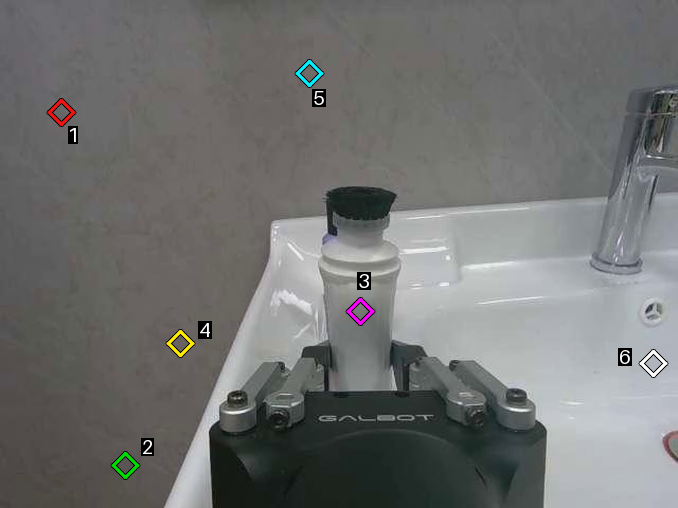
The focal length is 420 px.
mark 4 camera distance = 56.7 centimeters.
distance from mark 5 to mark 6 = 48.2 centimeters.
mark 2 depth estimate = 63.3 centimeters.
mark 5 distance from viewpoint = 46.3 centimeters.
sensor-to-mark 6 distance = 43.4 centimeters.
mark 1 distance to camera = 46.8 centimeters.
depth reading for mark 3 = 20.0 centimeters.
